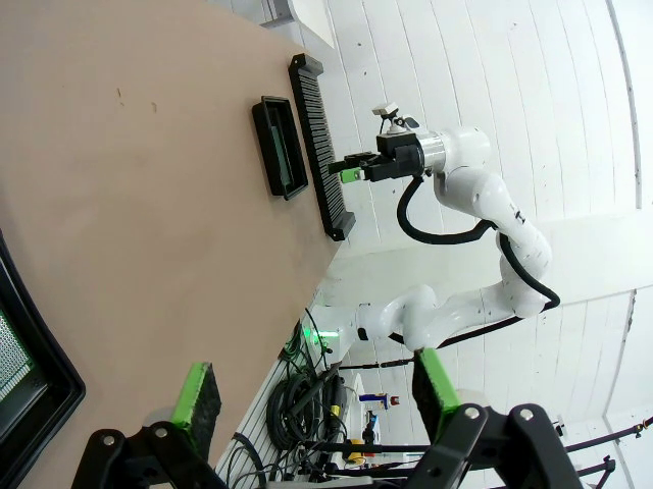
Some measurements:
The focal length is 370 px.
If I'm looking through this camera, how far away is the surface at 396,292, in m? Around 2.19 m
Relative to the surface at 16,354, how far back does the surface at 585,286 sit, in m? Around 1.66 m
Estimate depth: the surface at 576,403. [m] Around 2.17 m
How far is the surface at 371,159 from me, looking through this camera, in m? Around 0.69 m
